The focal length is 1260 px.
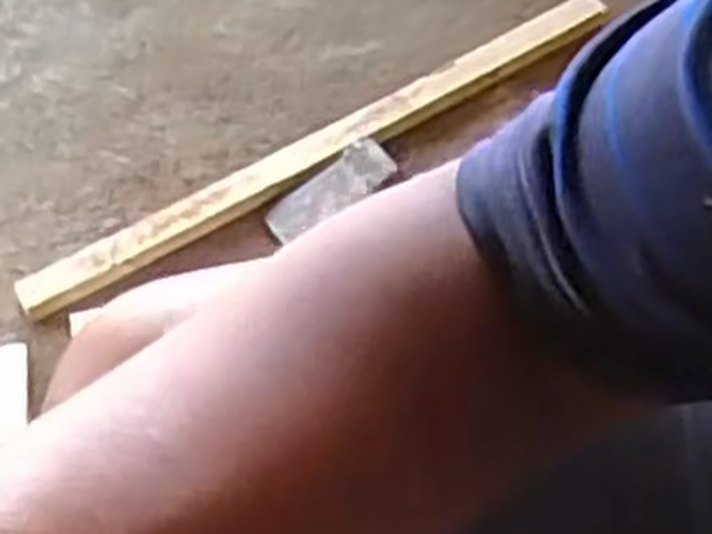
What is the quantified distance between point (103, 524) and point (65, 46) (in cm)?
93.1

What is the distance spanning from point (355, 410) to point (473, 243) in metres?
0.06

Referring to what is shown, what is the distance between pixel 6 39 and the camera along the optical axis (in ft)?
3.79

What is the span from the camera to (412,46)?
114.2cm

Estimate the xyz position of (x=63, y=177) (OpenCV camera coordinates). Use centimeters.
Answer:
(-24.7, -7.6, 105.2)

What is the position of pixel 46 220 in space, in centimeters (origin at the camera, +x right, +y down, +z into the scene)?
(-25.6, -3.8, 102.8)

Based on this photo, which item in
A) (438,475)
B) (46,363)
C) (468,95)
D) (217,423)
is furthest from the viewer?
(468,95)

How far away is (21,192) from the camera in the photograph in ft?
3.42

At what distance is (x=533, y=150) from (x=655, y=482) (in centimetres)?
20.3

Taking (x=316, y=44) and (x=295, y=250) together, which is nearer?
(x=295, y=250)

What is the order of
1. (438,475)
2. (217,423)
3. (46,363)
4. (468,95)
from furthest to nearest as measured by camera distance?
(468,95) > (46,363) > (438,475) > (217,423)

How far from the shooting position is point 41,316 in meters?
0.97

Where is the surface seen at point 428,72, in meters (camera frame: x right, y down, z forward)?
(0.062, -0.168, 1.100)

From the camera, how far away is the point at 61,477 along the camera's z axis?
11.50 inches

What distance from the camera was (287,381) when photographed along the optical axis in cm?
33.0

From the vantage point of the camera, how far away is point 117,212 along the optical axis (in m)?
1.03

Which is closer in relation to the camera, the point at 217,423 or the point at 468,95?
the point at 217,423

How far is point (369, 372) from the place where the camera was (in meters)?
0.34

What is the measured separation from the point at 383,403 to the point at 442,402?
21mm

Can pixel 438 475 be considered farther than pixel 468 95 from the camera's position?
No

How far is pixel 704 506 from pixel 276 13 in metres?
0.75

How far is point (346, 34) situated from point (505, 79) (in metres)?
0.15

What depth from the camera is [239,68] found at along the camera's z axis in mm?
1116
